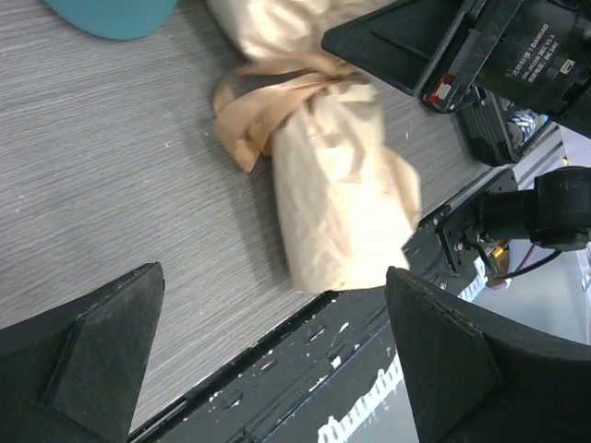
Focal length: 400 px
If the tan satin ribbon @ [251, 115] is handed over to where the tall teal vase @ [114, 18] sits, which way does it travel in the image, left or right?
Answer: left
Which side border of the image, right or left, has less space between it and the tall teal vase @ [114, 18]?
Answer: left
